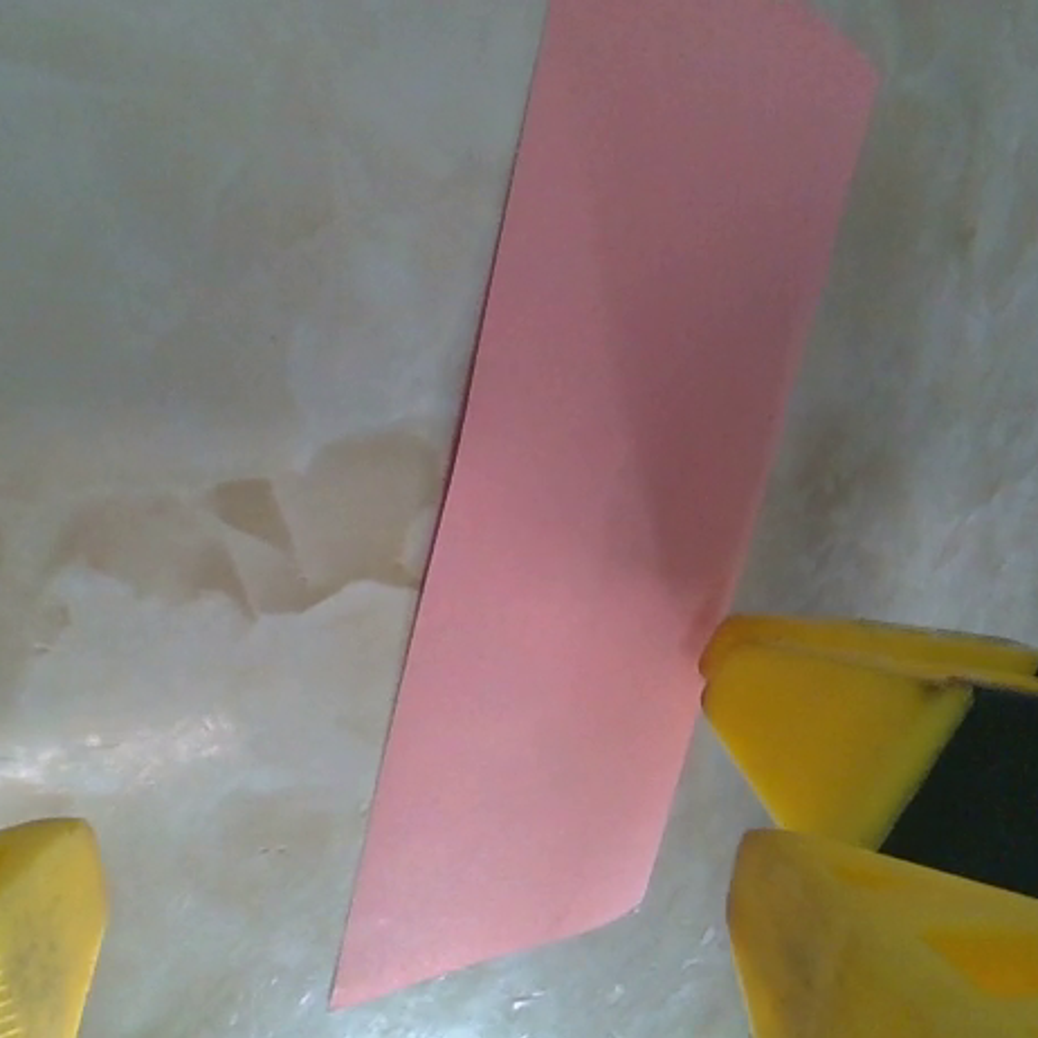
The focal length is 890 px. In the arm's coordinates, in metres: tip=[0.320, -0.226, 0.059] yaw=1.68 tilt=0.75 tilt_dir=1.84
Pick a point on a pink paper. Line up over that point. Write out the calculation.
Pink paper: at (690, 124)
Where the gripper would land: (207, 712)
Offset right in the picture ≈ 0.100 m
Offset up in the picture ≈ 0.082 m
Picture right, in the arm's axes = (cos(yaw), sin(yaw)) = (cos(1.68), sin(1.68)) = (-0.109, 0.994)
Picture up, in the arm's axes = (-sin(yaw), cos(yaw)) = (-0.994, -0.109)
Move = offset right * picture right + offset up * picture up = 0.100 * (-0.109, 0.994) + 0.082 * (-0.994, -0.109) = (-0.092, 0.090) m
New position = tip + move = (0.320, -0.226) + (-0.092, 0.090) = (0.228, -0.136) m
Length of the move = sqrt((-0.092)^2 + 0.090^2) = 0.129 m
Lined up before the move (within 0.02 m)? 0.129 >= 0.02, so no
